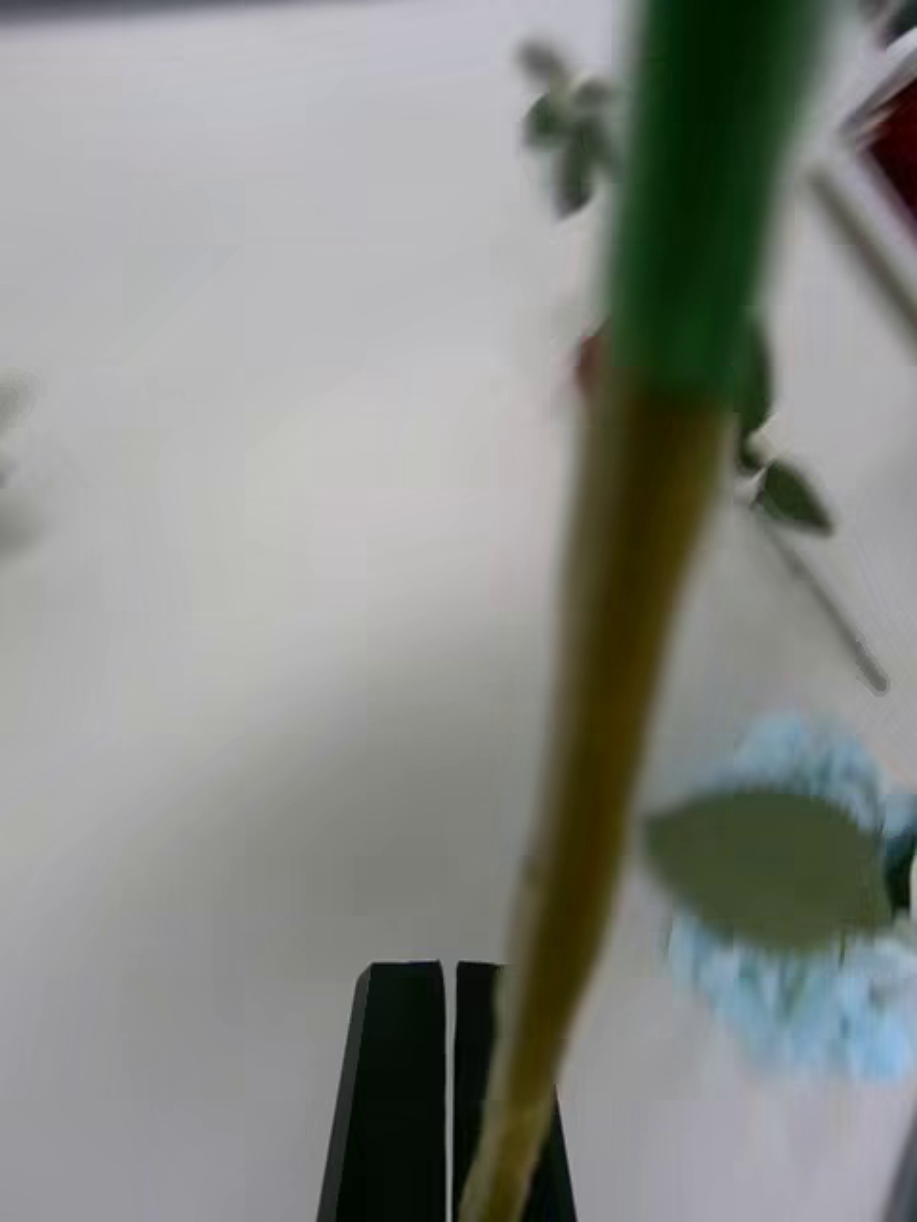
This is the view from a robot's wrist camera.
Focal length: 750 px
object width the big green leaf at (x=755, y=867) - 3.6 in
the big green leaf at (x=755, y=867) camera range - 13.2 in
